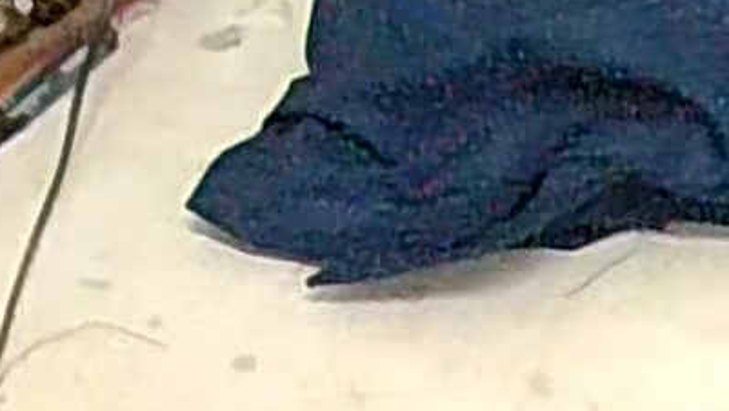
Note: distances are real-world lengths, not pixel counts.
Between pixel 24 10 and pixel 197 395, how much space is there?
10.89 inches

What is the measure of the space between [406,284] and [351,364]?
0.046 metres

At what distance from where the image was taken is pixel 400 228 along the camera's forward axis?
1.896 feet

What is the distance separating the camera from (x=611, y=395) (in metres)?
0.510

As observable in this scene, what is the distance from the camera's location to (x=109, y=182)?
2.085ft

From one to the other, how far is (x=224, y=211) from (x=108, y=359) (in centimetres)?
8.2

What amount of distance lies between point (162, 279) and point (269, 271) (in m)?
0.045

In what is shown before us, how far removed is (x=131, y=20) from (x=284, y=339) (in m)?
0.262

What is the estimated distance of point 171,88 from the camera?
0.690 m

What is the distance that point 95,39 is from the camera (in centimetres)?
73.8

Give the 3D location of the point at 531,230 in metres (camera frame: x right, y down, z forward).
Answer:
(0.067, 0.010, 0.571)

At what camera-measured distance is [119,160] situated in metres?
0.647

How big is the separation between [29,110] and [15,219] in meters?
0.086

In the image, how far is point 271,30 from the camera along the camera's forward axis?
738mm

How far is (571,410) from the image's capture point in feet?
1.669

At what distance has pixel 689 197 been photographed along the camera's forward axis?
0.561 m

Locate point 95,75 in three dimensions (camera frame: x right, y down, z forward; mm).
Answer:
(-130, -63, 699)

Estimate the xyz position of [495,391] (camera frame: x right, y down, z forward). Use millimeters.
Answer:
(48, 68, 518)
